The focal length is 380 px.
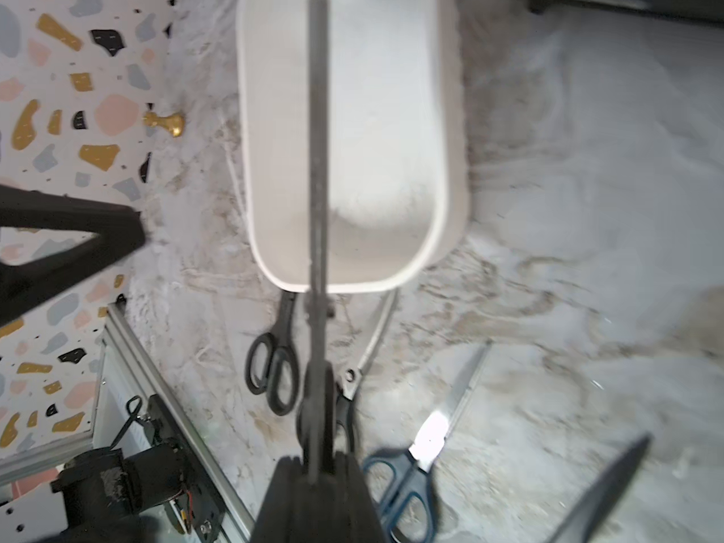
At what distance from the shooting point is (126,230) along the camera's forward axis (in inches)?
5.17

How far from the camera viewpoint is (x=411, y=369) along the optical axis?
29.1cm

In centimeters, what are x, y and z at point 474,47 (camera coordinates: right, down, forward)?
(7.1, -13.4, 25.1)

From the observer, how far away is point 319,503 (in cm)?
7.5

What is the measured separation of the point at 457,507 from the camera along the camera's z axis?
0.28m

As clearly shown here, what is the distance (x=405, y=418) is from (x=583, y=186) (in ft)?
0.62

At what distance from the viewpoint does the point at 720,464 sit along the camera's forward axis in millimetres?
199

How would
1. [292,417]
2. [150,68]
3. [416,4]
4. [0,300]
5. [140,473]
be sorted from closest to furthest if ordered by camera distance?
1. [0,300]
2. [416,4]
3. [292,417]
4. [140,473]
5. [150,68]

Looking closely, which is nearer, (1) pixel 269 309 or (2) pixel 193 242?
(1) pixel 269 309

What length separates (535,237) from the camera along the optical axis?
238 mm

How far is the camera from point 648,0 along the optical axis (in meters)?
0.18

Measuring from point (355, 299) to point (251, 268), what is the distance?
5.52 inches

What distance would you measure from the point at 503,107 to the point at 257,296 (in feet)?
0.90

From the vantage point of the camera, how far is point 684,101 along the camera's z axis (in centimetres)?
19.7

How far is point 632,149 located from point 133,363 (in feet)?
2.19

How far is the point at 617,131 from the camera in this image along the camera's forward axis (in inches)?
8.35

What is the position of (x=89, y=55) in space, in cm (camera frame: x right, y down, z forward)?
(-37.5, -27.7, 47.5)

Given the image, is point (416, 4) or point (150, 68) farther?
point (150, 68)

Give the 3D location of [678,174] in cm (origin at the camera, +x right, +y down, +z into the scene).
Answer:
(15.0, -4.4, 20.0)

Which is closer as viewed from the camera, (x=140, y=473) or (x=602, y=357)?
(x=602, y=357)

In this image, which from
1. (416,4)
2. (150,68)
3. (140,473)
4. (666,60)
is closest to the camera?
(666,60)

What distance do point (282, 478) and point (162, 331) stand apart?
0.52 meters

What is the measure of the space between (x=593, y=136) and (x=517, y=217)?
5.3 centimetres
